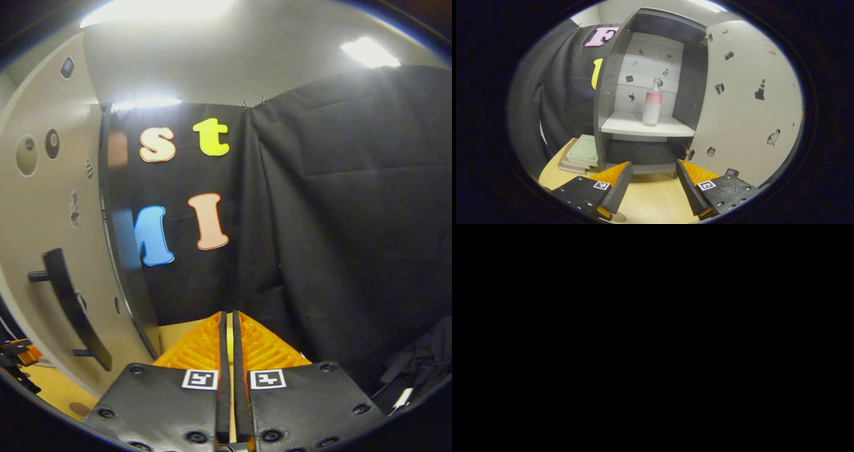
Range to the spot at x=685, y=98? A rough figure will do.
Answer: 0.51 metres
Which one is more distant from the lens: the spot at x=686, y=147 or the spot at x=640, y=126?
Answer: the spot at x=686, y=147
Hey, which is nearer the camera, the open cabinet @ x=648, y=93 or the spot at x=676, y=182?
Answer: the open cabinet @ x=648, y=93
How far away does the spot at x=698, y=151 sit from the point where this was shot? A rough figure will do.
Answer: 0.33 metres
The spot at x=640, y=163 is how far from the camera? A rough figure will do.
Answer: 0.41 metres
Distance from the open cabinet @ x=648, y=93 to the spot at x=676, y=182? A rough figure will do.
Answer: 0.55 metres
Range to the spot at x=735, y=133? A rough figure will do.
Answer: 0.20 metres
